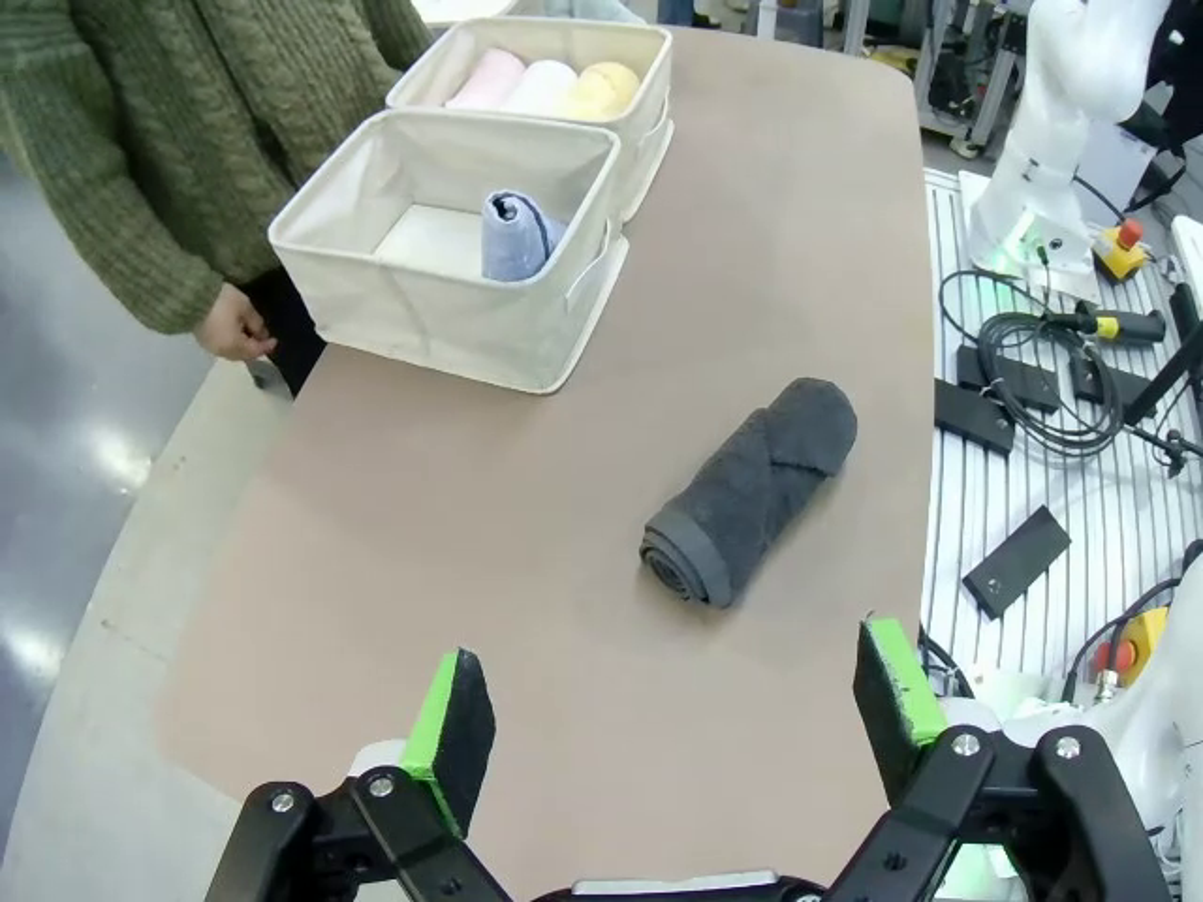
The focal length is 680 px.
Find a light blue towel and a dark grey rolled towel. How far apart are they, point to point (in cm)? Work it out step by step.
Light blue towel: at (512, 235), depth ≈ 46.1 cm
Dark grey rolled towel: at (754, 495), depth ≈ 47.1 cm
Offset in the image plane ≈ 25.0 cm
Depth offset = 47.1 - 46.1 = 1.0 cm
Distance = sqrt(offset in the image plane^2 + depth offset^2) = sqrt(25.0^2 + 1.0^2) = 25.0 cm
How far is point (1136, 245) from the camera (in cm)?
81.6
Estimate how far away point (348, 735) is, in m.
0.47
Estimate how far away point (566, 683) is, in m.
0.49
